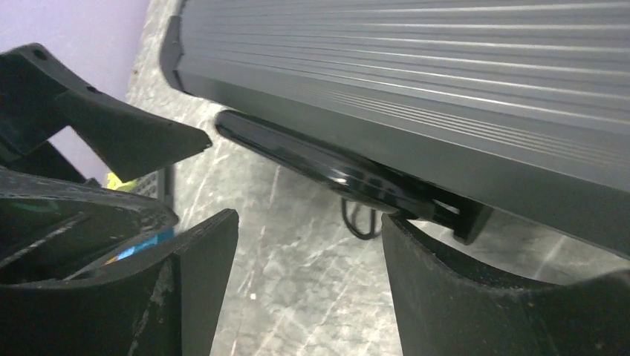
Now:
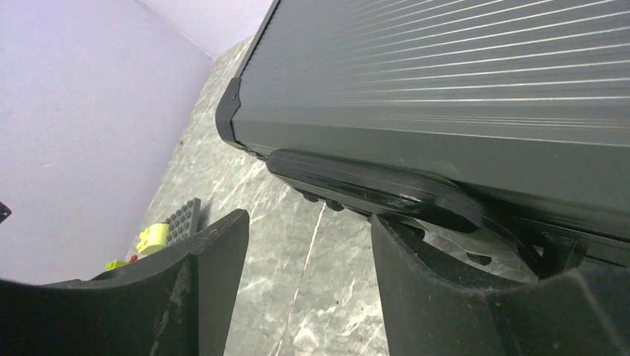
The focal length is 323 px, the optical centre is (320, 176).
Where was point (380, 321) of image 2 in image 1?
[336, 254]
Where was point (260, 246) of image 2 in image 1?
[227, 185]
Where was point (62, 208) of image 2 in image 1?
hidden
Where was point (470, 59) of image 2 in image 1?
[395, 36]
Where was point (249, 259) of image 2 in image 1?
[218, 198]
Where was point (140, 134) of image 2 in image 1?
[87, 64]
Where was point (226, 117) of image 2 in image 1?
[170, 66]
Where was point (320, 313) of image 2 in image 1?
[285, 247]
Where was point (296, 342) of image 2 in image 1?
[266, 272]
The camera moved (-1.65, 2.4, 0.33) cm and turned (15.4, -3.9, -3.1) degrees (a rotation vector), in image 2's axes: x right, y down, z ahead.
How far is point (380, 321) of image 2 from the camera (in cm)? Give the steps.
In image 1: (336, 254)
Lens distortion: small
Corrected for the turn = (336, 254) rotated by (-15.4, 3.9, 3.1) degrees = (354, 357)
Disparity in y = 357 - 321 = 36 px
Pixels from centre = 357 - 176 = 181 px
Depth = (focal length × move down - pixels from centre × move ahead) / disparity = (323 × 2.4 - 181 × 0.33) / 36 = (775.2 - 59.73) / 36 = 715.47 / 36 = 19.9 cm
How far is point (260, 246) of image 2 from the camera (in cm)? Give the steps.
In image 1: (227, 185)
Lens distortion: small
Corrected for the turn = (227, 185) rotated by (-15.4, 3.9, 3.1) degrees = (244, 269)
Disparity in y = 269 - 246 = 23 px
Pixels from centre = 269 - 176 = 93 px
Depth = (focal length × move down - pixels from centre × move ahead) / disparity = (323 × 2.4 - 93 × 0.33) / 23 = (775.2 - 30.69) / 23 = 744.51 / 23 = 32.4 cm
